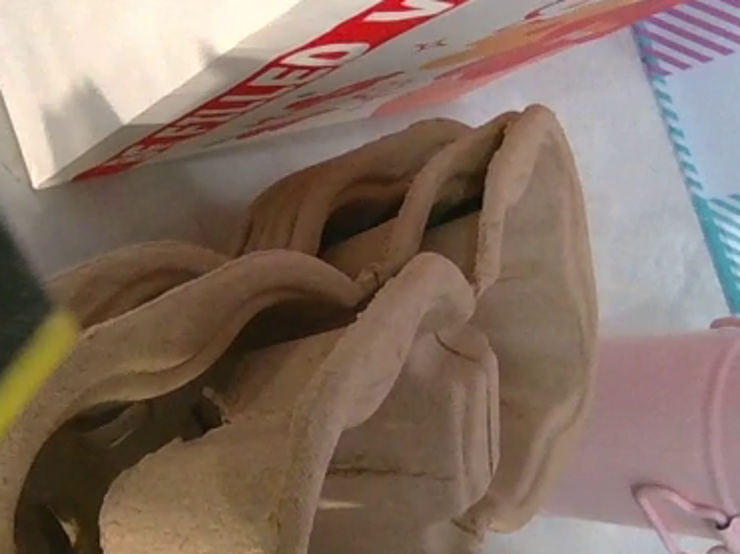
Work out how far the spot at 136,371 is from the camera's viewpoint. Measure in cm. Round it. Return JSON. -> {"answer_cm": 14}
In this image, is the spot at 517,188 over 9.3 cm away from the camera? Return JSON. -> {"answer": true}
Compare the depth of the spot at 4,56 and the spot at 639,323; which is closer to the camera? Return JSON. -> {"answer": "spot at 4,56"}
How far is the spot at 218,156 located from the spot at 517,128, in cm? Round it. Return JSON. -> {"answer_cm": 13}
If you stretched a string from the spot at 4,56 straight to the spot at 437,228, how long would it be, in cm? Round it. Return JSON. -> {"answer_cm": 14}
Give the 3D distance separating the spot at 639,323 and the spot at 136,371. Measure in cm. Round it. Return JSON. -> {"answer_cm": 38}
